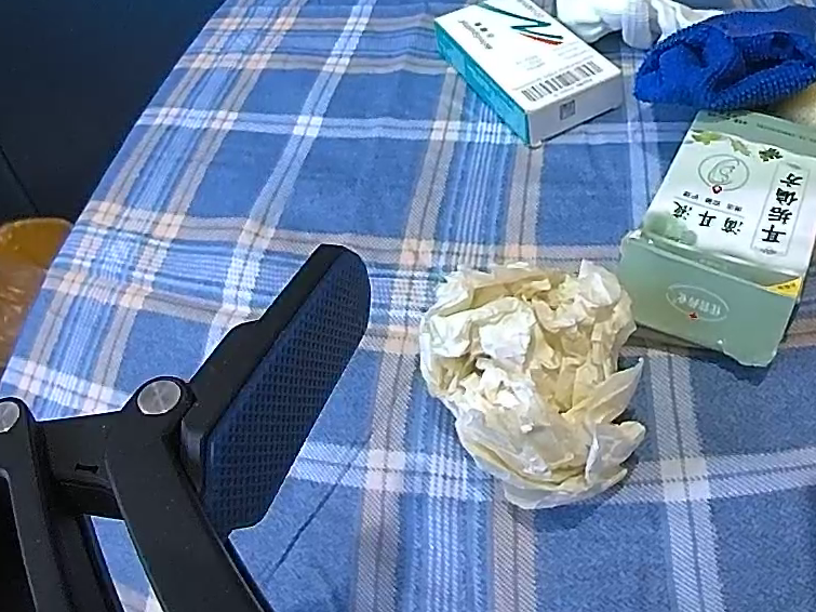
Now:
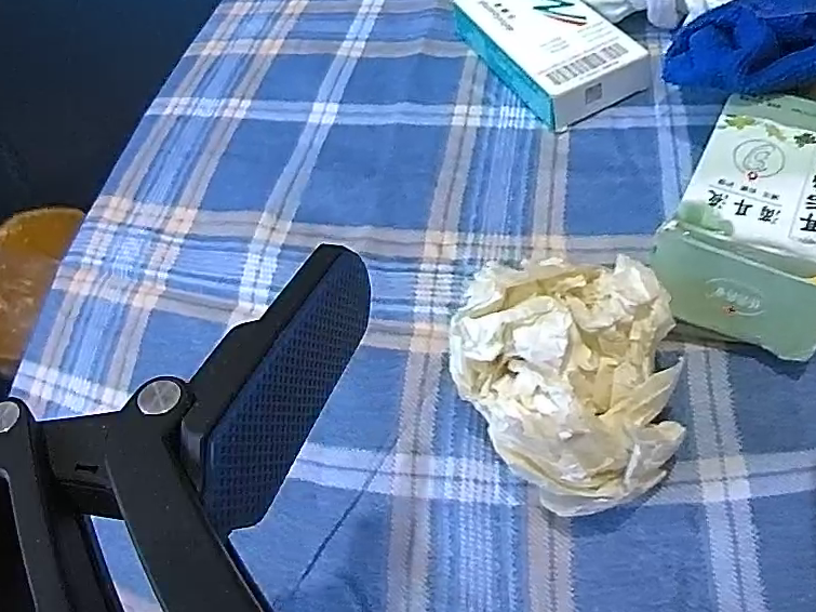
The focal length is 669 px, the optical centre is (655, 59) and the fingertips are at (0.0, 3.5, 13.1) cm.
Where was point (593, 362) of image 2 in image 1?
[555, 361]
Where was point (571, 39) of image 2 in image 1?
[546, 57]
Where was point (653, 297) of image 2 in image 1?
[614, 301]
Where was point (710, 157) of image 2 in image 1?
[676, 170]
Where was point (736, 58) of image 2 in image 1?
[703, 76]
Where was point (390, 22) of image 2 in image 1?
[374, 39]
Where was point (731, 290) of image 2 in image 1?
[693, 296]
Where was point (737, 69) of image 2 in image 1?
[704, 87]
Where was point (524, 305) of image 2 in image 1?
[491, 305]
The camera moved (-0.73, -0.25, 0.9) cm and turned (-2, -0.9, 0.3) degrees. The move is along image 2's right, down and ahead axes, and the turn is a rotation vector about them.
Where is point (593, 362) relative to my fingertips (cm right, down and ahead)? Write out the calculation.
In image 1: (555, 361)
Lens distortion: large, but it has little effect on this depth
Corrected for the turn = (555, 361) rotated by (2, 0.9, -0.3) degrees = (569, 333)
Shift in y = 333 − 362 = -29 px
Pixels from centre = 333 − 59 = 274 px
Depth = (focal length × move down − pixels from centre × move ahead) / shift = (669 × (-0.25) − 274 × 0.9) / (-29) = (-167.25 − 246.6) / (-29) = -413.85 / (-29) = 14.3 cm
Right of the camera ≈ -1.4 cm
Down from the camera ≈ 7.0 cm
Offset = (right, down, depth) − fingertips = (-1.4, 7.0, 14.3) − (0.0, 3.5, 13.1) = (-1.4, 3.5, 1.2) cm
Between the fingers? no
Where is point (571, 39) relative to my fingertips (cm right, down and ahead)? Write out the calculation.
In image 1: (546, 57)
Lens distortion: too large to triangulate
Depth by eye ≈ 28.4 cm
Right of the camera = (x − centre x) × depth / focal length = (571 − 655) × 28.4 / 669 = -3.6 cm
Down from the camera = (y − centre y) × depth / focal length = (39 − 59) × 28.4 / 669 = -0.8 cm
Offset = (right, down, depth) − fingertips = (-3.6, -0.8, 28.4) − (0.0, 3.5, 13.1) = (-3.6, -4.3, 15.3) cm
Between the fingers? no
